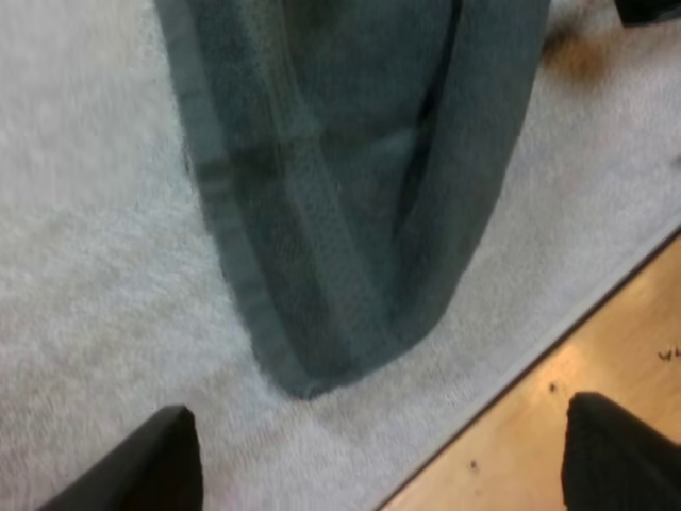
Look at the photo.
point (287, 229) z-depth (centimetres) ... 35
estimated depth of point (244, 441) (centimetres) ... 33
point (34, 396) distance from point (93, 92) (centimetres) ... 15
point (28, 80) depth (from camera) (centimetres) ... 33
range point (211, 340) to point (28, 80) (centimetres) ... 16
